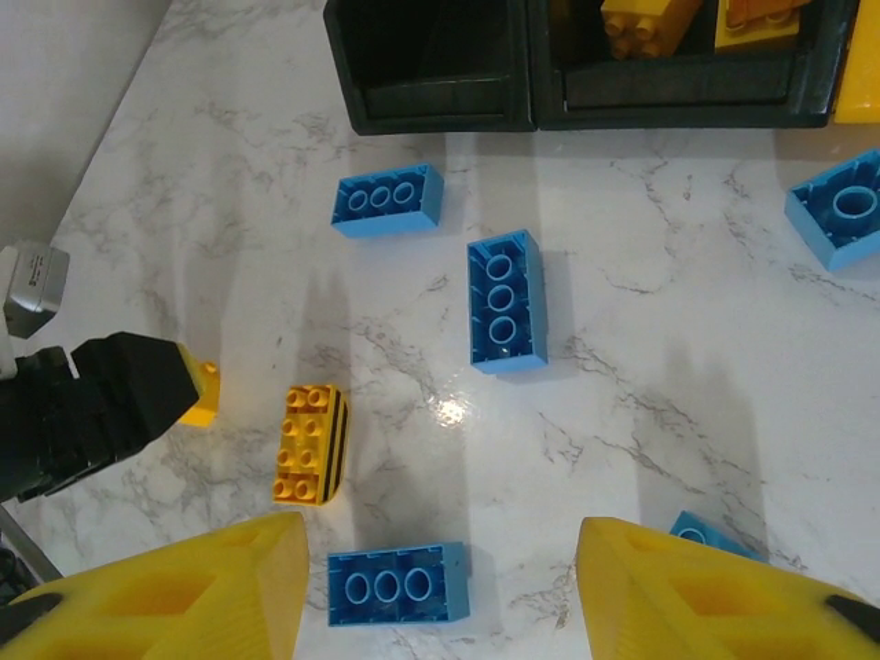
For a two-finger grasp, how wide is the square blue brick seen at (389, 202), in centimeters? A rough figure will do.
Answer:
Roughly 4 cm.
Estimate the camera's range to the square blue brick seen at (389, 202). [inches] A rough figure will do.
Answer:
Roughly 12 in.
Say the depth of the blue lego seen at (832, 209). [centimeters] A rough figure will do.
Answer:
Roughly 20 cm.
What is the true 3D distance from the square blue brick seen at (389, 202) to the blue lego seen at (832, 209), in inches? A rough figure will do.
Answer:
Roughly 8 in.
